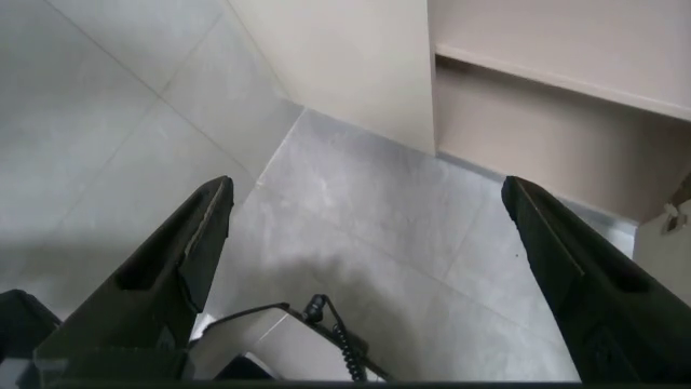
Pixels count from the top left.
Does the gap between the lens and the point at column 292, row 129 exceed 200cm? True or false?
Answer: false
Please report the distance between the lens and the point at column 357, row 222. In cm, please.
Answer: The scene depth at the point at column 357, row 222 is 88.2cm.
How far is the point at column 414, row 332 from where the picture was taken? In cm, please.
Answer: The camera sees the point at column 414, row 332 at a depth of 75.2cm.
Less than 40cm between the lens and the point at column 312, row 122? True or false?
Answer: false
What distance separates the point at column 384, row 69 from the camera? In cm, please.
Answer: In camera coordinates, the point at column 384, row 69 has a depth of 58.6cm.
